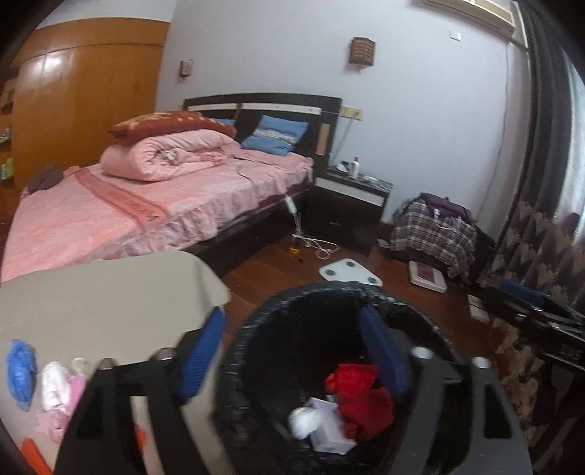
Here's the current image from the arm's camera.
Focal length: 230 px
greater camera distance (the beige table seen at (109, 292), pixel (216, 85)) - pixel (216, 85)
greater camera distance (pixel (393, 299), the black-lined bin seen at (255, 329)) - pixel (393, 299)
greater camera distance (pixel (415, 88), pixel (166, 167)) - pixel (415, 88)
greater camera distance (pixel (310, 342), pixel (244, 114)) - pixel (244, 114)
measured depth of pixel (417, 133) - 128cm
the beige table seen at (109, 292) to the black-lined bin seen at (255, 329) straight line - 26cm
